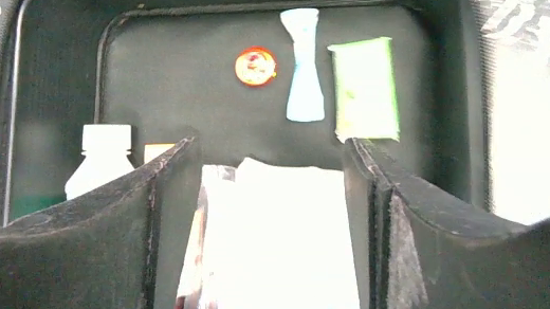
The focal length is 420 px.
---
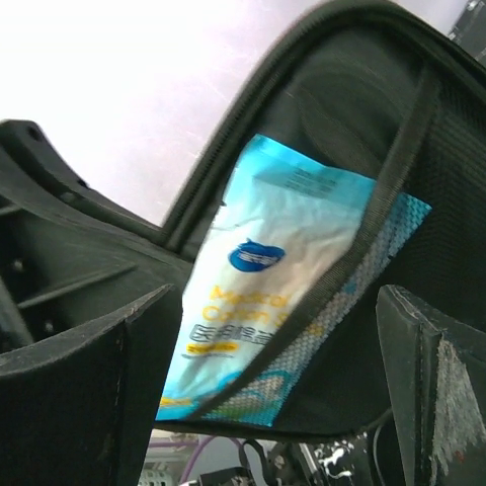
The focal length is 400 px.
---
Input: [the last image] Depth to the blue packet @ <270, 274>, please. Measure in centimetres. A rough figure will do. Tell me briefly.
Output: I'd say 18 cm.
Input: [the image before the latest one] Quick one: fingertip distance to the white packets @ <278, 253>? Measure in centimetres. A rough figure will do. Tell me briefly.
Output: Looks like 10 cm.
